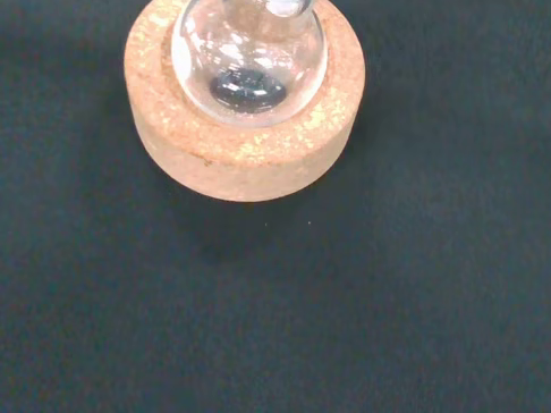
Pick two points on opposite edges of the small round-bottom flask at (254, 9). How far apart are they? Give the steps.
True size ≈ 4.0 cm
Endpoints: (189, 3), (315, 15)
Size in the image = √((315 - 189)² + (15 - 3)²) = 127 px
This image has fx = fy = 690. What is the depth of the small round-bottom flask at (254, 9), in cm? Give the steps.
Distance from the camera = focal length · true size / size in the image = 690 · 4.0 / 127 = 21.7 cm
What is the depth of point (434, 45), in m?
0.28
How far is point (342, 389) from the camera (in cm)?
21.5
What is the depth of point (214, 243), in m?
0.23
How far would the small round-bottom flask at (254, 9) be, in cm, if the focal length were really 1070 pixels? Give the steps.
Distance from the camera = focal length · true size / size in the image = 1070 · 4.0 / 127 = 33.7 cm
